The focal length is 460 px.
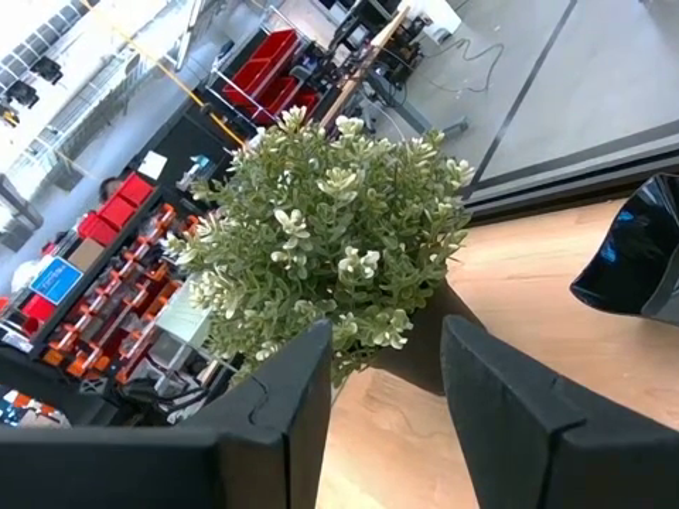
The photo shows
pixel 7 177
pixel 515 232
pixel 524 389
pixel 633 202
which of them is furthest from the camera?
pixel 7 177

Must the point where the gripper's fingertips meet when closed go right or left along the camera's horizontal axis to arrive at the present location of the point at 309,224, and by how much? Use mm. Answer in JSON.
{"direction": "left", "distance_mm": 26}

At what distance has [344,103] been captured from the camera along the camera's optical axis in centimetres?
249.7

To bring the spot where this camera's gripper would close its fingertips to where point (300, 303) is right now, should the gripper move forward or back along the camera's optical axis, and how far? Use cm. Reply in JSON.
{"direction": "forward", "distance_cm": 14.5}

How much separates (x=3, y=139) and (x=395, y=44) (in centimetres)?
297.6

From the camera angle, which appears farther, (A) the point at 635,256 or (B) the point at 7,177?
(B) the point at 7,177

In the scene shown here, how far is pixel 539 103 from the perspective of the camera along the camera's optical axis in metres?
2.388

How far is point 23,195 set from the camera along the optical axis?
11.275ft

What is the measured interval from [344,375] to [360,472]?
0.129 metres

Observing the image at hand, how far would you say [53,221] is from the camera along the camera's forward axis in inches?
139.41

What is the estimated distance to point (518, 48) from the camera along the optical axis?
2995mm

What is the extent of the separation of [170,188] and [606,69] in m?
2.107

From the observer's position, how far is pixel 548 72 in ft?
8.255

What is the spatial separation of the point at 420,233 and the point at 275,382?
20.5 cm

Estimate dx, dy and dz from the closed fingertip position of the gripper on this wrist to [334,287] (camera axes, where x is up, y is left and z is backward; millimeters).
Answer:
(0, 13, -148)

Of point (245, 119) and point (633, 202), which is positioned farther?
point (245, 119)

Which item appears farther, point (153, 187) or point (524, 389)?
point (153, 187)

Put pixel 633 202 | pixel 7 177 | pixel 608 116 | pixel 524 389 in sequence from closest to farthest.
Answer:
pixel 524 389, pixel 633 202, pixel 608 116, pixel 7 177

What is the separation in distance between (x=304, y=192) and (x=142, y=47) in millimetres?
4069

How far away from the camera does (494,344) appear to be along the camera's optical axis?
0.289ft

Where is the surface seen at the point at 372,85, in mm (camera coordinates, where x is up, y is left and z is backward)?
(1111, -218, -3011)

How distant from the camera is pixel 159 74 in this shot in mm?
3689

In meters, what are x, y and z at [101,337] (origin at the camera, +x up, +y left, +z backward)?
(-0.387, 1.116, -2.124)

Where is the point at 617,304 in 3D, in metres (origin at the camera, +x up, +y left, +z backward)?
(-0.028, -0.155, -0.255)

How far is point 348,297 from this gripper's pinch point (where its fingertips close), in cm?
14.5

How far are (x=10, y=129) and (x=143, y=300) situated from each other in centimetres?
217.7

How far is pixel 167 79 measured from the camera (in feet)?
12.195
